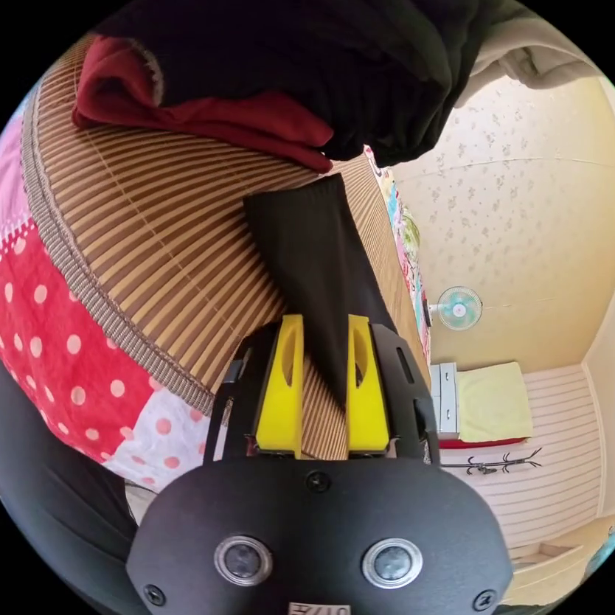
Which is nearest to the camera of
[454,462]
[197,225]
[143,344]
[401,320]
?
[143,344]

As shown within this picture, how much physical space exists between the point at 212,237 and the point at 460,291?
6.766ft

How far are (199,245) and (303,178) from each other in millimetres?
229

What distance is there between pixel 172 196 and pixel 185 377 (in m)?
0.128

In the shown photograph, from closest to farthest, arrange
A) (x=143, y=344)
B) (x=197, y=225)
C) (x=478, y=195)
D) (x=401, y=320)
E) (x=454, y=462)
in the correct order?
(x=143, y=344), (x=197, y=225), (x=401, y=320), (x=478, y=195), (x=454, y=462)

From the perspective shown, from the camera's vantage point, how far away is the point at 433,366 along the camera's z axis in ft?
8.352

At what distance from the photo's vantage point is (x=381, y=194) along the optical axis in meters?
0.843

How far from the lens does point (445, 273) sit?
179.2cm

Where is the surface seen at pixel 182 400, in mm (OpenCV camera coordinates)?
(-79, 56, 110)

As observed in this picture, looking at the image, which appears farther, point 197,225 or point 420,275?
point 420,275

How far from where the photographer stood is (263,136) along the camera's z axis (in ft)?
0.618

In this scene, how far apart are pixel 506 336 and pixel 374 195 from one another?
2.694m

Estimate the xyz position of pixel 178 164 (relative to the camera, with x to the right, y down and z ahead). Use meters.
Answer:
(-0.110, -0.120, 0.132)

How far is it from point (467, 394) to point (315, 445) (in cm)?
306.1

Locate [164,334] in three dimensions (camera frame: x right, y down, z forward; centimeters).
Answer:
(-8.7, 1.5, 10.9)

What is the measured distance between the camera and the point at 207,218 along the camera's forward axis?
150 millimetres

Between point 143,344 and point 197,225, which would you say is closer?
point 143,344

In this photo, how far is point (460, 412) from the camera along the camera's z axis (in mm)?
2022

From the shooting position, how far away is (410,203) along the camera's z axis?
1.532 metres

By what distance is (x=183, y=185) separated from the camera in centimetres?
13.5

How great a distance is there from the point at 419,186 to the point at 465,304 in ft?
3.684

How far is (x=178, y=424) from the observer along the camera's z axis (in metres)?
0.104

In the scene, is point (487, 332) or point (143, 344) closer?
point (143, 344)
